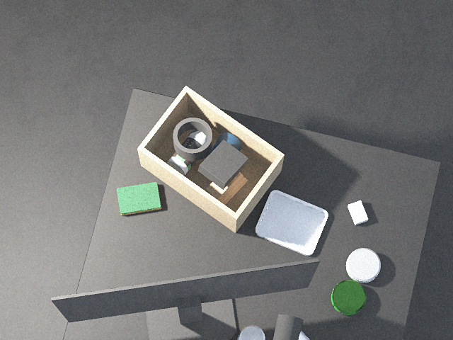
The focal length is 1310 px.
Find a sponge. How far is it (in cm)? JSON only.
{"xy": [139, 198], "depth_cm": 332.8}
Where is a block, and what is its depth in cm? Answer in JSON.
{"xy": [357, 212], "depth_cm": 332.6}
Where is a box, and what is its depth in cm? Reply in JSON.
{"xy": [223, 164], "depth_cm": 321.2}
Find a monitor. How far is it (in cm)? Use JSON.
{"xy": [188, 300], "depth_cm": 300.9}
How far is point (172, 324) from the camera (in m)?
3.27
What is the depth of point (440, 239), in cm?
420.8
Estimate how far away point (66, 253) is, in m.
4.18
